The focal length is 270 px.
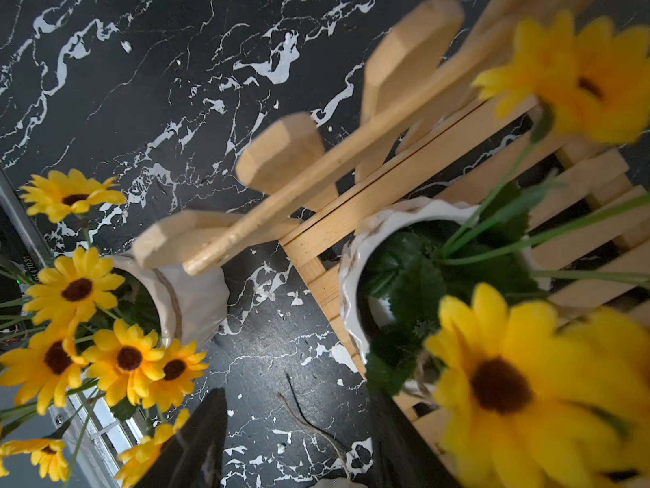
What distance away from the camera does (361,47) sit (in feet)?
0.709

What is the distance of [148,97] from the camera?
23.5cm

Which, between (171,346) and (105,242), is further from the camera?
(105,242)

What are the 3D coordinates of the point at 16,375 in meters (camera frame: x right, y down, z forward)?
(-0.123, 0.049, 0.096)

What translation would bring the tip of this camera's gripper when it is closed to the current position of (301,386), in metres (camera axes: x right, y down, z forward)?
(-0.013, 0.066, 0.147)

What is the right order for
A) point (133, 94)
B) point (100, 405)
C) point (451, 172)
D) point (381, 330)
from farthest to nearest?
1. point (100, 405)
2. point (133, 94)
3. point (451, 172)
4. point (381, 330)

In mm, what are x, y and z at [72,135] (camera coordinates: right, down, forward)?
(-248, -100, 245)

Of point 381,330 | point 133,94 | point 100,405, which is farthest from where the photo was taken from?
point 100,405

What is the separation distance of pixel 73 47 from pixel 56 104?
0.053 metres

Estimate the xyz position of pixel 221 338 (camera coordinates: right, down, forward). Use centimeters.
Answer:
(-9.8, 8.2, 24.5)

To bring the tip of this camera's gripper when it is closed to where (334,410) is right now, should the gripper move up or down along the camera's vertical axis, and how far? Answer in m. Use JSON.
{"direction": "down", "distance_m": 0.084}

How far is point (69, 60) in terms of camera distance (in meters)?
0.239

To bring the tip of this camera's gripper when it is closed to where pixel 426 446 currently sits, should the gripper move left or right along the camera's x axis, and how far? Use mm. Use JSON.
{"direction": "right", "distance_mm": 34}

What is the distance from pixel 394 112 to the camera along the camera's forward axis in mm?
77

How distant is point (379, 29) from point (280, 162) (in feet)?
0.676

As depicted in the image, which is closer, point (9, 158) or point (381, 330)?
point (381, 330)

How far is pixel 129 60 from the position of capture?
23.4 cm

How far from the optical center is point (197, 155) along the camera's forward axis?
234 mm

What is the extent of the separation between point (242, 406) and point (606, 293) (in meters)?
0.287

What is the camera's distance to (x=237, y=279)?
9.44 inches

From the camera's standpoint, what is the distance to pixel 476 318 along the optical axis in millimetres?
65

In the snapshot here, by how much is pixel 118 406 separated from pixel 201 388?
0.379 feet

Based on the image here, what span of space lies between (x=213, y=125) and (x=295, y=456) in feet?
0.940

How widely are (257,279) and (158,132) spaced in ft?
0.508

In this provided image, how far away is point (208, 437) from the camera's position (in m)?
0.067

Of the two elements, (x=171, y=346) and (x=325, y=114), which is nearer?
(x=171, y=346)

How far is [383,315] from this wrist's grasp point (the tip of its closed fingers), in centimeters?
6.1
